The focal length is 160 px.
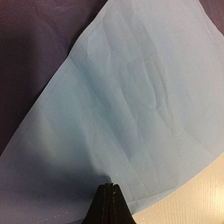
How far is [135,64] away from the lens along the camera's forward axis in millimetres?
105

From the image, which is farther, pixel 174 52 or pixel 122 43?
pixel 174 52

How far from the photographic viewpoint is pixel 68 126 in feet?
0.29

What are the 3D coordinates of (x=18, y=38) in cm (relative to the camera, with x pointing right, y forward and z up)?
(-5.7, 7.8, 4.4)

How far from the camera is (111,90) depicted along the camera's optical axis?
0.321 feet

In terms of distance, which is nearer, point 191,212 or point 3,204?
point 3,204

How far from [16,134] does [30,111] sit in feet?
0.05

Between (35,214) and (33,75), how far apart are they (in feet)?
0.28

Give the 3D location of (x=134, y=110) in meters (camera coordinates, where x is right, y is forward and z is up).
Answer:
(0.015, 0.104, 0.001)

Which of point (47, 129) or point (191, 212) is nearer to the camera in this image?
point (47, 129)

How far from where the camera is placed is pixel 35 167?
0.08m

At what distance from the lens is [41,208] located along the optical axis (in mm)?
80

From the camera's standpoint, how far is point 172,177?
4.63 inches

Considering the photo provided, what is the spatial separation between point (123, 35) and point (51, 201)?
11.9 centimetres

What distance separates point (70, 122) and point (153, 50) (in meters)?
0.08

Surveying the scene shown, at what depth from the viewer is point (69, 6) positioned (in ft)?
0.30

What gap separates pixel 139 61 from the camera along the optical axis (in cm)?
10.7
